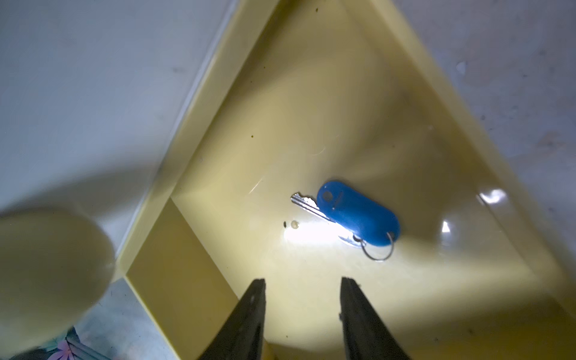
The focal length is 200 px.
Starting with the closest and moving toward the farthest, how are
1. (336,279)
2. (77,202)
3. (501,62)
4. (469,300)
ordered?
(77,202) < (501,62) < (469,300) < (336,279)

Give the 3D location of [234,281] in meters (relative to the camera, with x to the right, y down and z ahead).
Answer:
(-0.055, 0.087, 0.177)

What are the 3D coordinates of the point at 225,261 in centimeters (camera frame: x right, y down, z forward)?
(-6.2, 7.0, 17.6)

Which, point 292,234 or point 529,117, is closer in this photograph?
point 529,117

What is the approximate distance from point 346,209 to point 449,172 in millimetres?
52

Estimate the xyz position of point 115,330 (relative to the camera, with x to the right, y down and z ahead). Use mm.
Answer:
(-318, 253, 352)

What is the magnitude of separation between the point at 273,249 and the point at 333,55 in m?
0.13

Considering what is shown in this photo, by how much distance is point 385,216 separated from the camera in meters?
0.11

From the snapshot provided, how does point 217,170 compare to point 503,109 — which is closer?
point 503,109

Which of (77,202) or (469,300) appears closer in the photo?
(77,202)

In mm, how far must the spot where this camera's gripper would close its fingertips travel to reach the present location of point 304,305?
73

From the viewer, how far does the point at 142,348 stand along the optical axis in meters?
0.32

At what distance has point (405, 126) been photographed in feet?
0.33

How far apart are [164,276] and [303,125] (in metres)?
0.14

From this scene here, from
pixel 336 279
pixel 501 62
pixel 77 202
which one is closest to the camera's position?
pixel 77 202

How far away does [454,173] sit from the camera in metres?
0.10

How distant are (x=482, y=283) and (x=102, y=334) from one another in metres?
0.59

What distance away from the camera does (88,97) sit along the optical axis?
0.132 feet

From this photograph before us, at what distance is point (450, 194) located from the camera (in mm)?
100

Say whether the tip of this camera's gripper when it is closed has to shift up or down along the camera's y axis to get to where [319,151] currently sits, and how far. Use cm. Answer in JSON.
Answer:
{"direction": "up", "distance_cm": 6.4}

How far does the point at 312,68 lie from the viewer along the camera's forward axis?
0.361ft

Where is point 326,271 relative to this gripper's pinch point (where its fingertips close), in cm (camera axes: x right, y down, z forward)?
(2.0, 1.1, 4.4)

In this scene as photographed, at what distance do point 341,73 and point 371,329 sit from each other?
0.10 meters

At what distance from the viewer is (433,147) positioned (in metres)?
0.10

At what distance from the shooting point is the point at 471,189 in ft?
0.32

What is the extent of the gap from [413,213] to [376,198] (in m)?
0.02

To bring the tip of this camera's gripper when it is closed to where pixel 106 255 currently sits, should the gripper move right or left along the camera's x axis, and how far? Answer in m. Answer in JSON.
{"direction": "left", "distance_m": 0.054}
